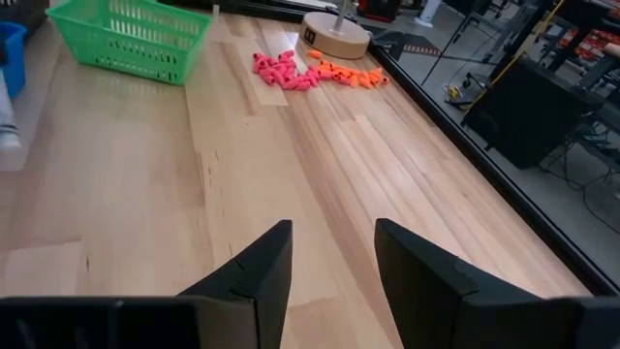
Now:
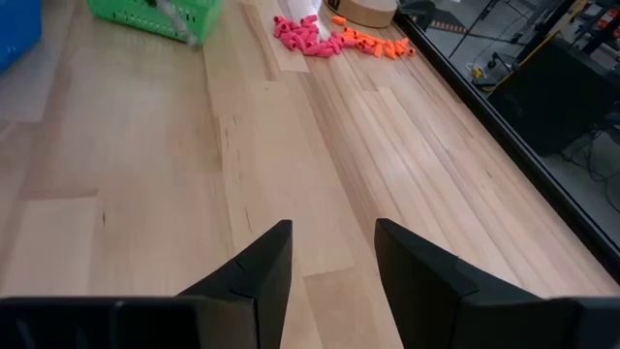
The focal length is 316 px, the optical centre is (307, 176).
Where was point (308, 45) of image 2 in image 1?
[286, 79]
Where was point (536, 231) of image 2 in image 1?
[512, 247]
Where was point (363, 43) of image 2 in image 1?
[339, 74]
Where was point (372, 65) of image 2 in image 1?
[348, 95]
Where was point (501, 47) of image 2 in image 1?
[474, 67]
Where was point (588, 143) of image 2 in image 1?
[563, 154]
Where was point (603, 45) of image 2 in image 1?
[566, 61]
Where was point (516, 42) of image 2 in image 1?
[487, 62]
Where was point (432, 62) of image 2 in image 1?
[405, 89]
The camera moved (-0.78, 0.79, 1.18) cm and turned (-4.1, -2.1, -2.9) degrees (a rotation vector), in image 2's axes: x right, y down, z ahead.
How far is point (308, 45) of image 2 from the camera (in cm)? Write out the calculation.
In image 1: (286, 79)
Lens distortion: small
With the camera's turn undone = (286, 79) rotated by (4.1, 2.1, 2.9) degrees = (303, 53)
Parallax in y = 53 - 45 = 8 px, too small to triangulate
Depth: about 45.0 cm
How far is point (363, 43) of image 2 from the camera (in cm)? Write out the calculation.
In image 1: (339, 74)
Lens distortion: small
With the camera's turn undone = (339, 74) rotated by (4.1, 2.1, 2.9) degrees = (358, 50)
Parallax in y = 50 - 43 = 7 px, too small to triangulate
Depth: about 49.8 cm
